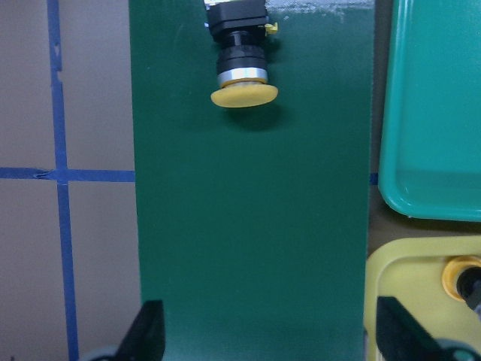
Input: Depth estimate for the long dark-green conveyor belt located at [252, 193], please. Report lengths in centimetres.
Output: 22.3 cm
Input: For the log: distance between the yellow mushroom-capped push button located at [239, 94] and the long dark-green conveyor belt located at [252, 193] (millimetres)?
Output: 65 mm
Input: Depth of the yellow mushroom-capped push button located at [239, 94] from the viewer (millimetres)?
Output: 191 mm
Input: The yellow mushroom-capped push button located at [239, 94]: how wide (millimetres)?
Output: 14 mm
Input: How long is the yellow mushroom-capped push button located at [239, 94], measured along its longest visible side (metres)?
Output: 0.036 m
